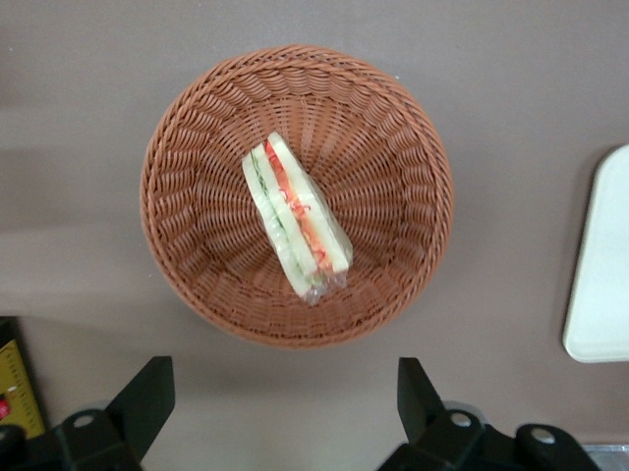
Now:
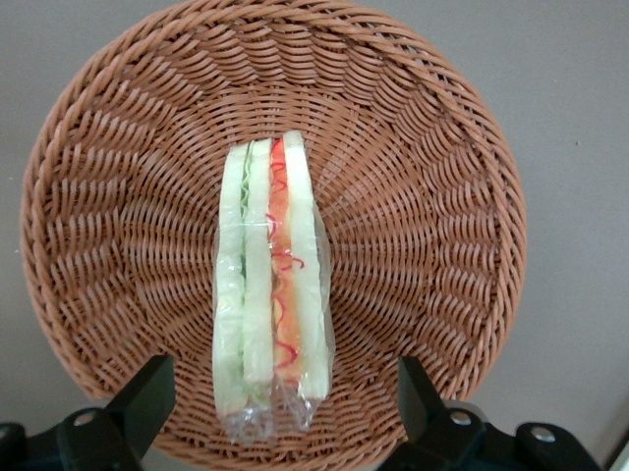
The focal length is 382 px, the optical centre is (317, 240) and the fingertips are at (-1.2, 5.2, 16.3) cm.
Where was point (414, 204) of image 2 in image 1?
[366, 140]
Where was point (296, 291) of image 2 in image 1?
[311, 222]
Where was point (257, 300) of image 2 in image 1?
[294, 236]
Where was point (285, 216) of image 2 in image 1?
[289, 185]
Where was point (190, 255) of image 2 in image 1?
[242, 215]
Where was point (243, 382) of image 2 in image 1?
[304, 277]
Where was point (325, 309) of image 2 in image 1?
[332, 224]
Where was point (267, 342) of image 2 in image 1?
[308, 254]
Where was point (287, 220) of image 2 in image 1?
[291, 187]
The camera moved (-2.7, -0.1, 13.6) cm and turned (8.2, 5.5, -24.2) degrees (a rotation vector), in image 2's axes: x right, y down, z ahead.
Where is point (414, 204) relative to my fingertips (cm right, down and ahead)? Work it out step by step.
Match in image 1: (366, 140)
Lens distortion: small
Without the rotation = (366, 140) rotated by (-8.2, -5.5, 24.2) degrees = (354, 216)
Parallax in x = 354 - 414 = -60 px
Pixels from centre = 354 - 317 = 37 px
Depth = (focal length · move right - pixels from centre · move ahead) / parallax = (382 · (-2.7) - 37 · 13.6) / (-60) = (-1031.4 - 503.2) / (-60) = -1534.6 / (-60) = 25.6 cm
Right of the camera = (x - centre x) · depth / focal length = (414 - 317) · 25.6 / 382 = 6.5 cm
Down from the camera = (y - centre y) · depth / focal length = (204 - 240) · 25.6 / 382 = -2.4 cm
From the fingertips = (right, down, depth) - fingertips = (6.5, -2.4, 25.6) - (-1.2, 5.2, 16.3) = (7.7, -7.6, 9.3) cm
Would the fingertips close on that exact spot? no
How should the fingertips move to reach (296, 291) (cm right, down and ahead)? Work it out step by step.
Match in image 1: (311, 222)
Lens distortion: small
Without the rotation = (311, 222) rotated by (-8.2, -5.5, 24.2) degrees = (272, 267)
Parallax in x = 272 - 296 = -24 px
Pixels from centre = 272 - 317 = -45 px
Depth = (focal length · move right - pixels from centre · move ahead) / parallax = (382 · (-2.7) - (-45) · 13.6) / (-24) = (-1031.4 - (-612)) / (-24) = -419.4 / (-24) = 17.5 cm
Right of the camera = (x - centre x) · depth / focal length = (296 - 317) · 17.5 / 382 = -1.0 cm
Down from the camera = (y - centre y) · depth / focal length = (291 - 240) · 17.5 / 382 = 2.3 cm
From the fingertips = (right, down, depth) - fingertips = (-1.0, 2.3, 17.5) - (-1.2, 5.2, 16.3) = (0.2, -2.9, 1.2) cm
Would the fingertips close on that exact spot? no
